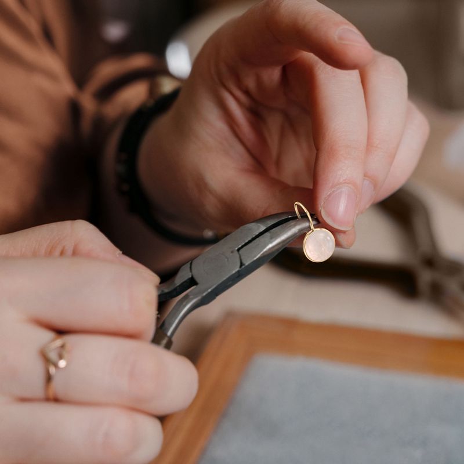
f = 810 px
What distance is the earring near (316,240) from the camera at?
About 240 mm.

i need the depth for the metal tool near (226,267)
About 226 mm.

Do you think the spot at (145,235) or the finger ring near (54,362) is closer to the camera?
The finger ring near (54,362).

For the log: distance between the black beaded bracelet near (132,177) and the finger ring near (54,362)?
About 164 mm.

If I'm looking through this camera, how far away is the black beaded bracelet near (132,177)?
About 348 mm.

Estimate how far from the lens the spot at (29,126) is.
About 307 mm.

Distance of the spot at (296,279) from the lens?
About 384 mm.

